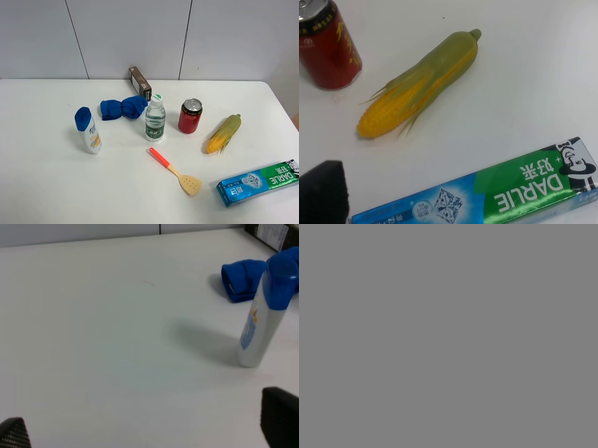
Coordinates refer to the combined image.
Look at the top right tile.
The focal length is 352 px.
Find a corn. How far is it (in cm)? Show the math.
Pixel: (417, 86)
Edges: (407, 70), (434, 100)
Span in the image = sqrt((434 - 407)^2 + (100 - 70)^2) = 40 px
True span ≈ 5.0 cm
Depth = focal length * true span / span in the image = 352 * 5.0 / 40 = 44.0 cm
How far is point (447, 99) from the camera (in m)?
0.461
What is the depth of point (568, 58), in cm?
51.2
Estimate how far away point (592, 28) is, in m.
0.554
